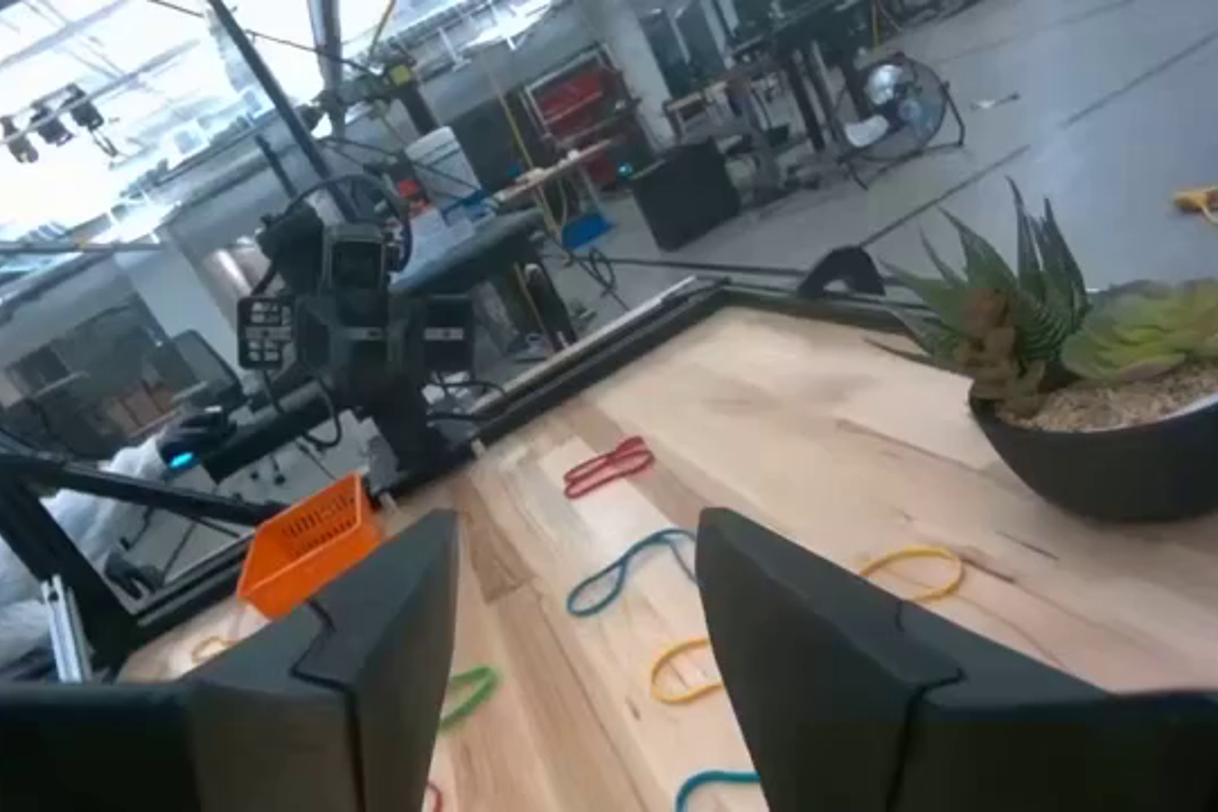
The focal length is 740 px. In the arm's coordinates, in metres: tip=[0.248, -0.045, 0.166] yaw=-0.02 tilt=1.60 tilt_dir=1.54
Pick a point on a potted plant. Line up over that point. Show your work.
Potted plant: at (1097, 371)
Where the gripper would land: below the picture
Error right in the picture ≈ 0.180 m
Error up in the picture ≈ 0.167 m
Picture right, in the arm's axes = (cos(yaw), sin(yaw)) = (cos(-0.02), sin(-0.02)) = (1.000, -0.020)
Picture up, in the arm's axes = (-sin(yaw), cos(yaw)) = (0.020, 1.000)
Move = error right × picture right + error up × picture up = 0.180 × (1.000, -0.020) + 0.167 × (0.020, 1.000) = (0.183, 0.163) m
Target = tip + move = (0.248, -0.045) + (0.183, 0.163) = (0.431, 0.118) m
Distance to move = √(0.183² + 0.163²) = 0.245 m
Already lined up (within 0.02 m)? 0.245 ≥ 0.02, so no
